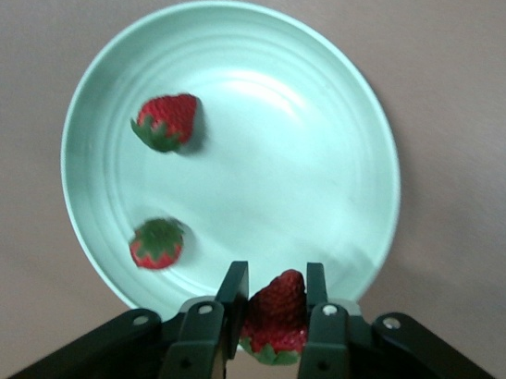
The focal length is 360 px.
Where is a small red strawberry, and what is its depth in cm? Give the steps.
Location: (157, 242)
Endpoints: (129, 244), (182, 244)
Size in the image = 182 - 129 = 53 px
True size ≈ 3.0 cm
Depth = focal length · true size / size in the image = 360 · 3.0 / 53 = 20.4 cm
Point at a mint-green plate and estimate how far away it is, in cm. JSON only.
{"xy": [284, 184], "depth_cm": 21.5}
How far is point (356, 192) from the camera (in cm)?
20.3
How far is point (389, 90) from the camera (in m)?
0.20
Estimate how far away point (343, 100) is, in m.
0.19
